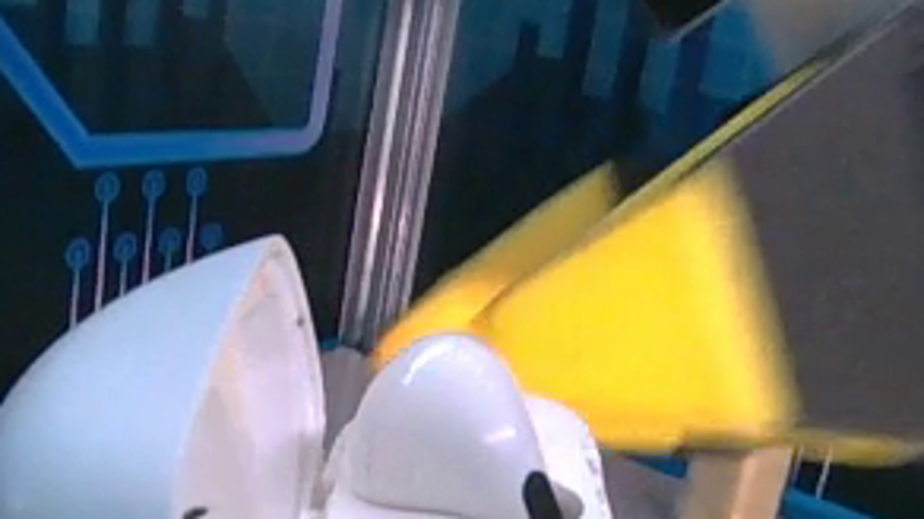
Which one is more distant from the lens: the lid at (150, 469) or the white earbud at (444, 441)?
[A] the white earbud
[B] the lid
A
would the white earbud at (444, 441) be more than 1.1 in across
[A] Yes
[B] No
B
